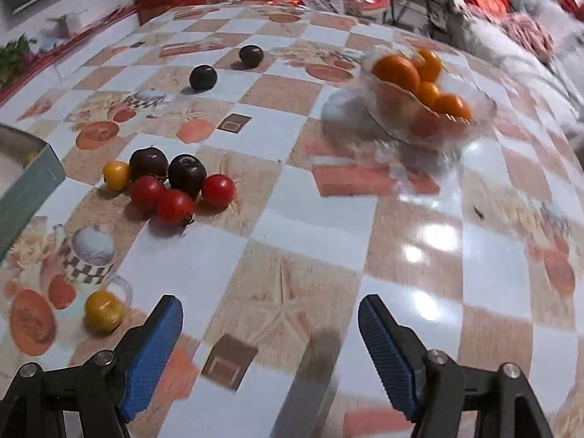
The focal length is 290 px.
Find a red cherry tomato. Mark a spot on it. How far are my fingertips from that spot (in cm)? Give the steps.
Where the fingertips would meet: at (271, 304), depth ≈ 12.9 cm
Red cherry tomato: at (218, 190), depth ≈ 16.5 cm
Forward = object depth - fingertip depth = 16.5 - 12.9 = 3.6 cm
Right of the fingertips ≈ -3.1 cm
Down from the fingertips ≈ -5.7 cm
Total distance = √(forward² + right² + down²) = √(3.6² + (-3.1)² + (-5.7)²) = 7.4 cm
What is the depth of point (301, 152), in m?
0.20
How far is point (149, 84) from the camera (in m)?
0.27
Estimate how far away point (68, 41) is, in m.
1.23
